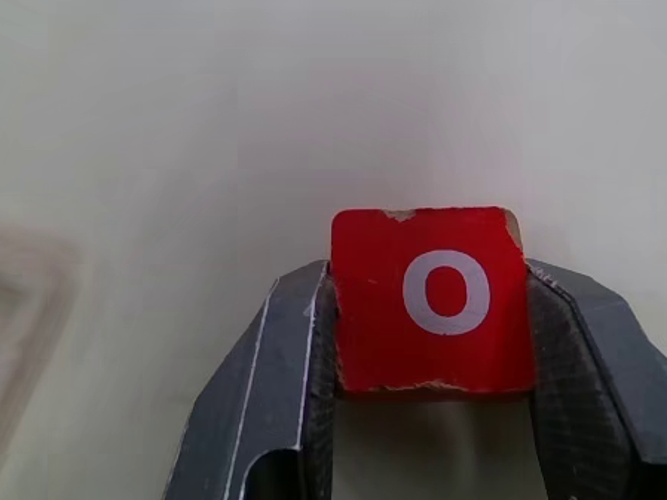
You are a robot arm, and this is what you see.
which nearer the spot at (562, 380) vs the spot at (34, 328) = The spot at (562, 380).
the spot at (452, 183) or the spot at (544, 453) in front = The spot at (544, 453).
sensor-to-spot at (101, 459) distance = 92 millimeters.
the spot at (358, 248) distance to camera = 100 millimeters.
